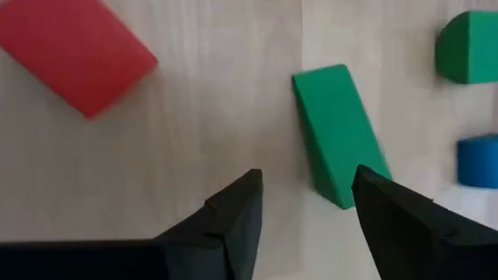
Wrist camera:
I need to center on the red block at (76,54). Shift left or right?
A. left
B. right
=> A
